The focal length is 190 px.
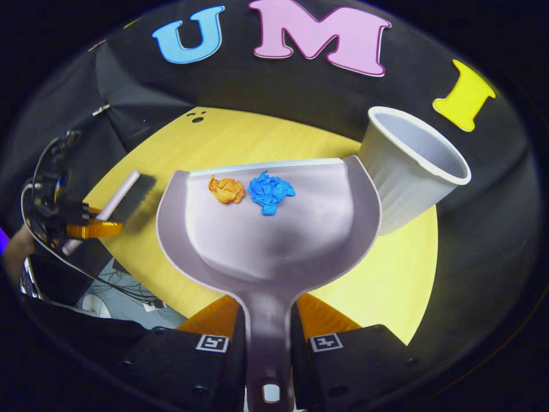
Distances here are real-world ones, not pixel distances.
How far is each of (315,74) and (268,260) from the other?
0.385 m

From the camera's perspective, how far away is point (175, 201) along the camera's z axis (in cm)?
17.0

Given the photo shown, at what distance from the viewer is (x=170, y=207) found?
161 mm

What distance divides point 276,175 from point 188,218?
105 mm

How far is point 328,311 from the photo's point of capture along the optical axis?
0.095 m

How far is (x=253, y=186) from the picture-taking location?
180 mm

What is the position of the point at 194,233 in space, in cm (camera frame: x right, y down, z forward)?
(-8.0, 3.1, 17.0)

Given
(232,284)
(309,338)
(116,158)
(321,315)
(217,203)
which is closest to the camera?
(309,338)

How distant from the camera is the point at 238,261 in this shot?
15.6 centimetres

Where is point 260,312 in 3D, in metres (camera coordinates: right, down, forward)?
(-0.008, 0.078, 0.100)

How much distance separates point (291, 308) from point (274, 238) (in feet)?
0.252

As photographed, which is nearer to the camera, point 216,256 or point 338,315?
point 338,315

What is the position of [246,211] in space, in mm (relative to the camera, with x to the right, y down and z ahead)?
(-28, 6, 178)

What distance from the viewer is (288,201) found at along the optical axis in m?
0.179

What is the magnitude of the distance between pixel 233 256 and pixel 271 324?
8.3 centimetres

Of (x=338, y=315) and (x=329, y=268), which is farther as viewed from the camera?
(x=329, y=268)

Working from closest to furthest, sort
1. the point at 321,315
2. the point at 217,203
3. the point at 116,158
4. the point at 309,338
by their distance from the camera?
the point at 309,338 → the point at 321,315 → the point at 217,203 → the point at 116,158

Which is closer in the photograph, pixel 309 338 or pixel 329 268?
pixel 309 338

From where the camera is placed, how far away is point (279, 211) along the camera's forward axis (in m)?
0.176

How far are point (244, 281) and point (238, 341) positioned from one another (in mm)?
75

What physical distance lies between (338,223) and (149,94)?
0.731m

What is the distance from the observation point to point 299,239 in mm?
163

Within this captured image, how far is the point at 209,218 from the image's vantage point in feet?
0.580
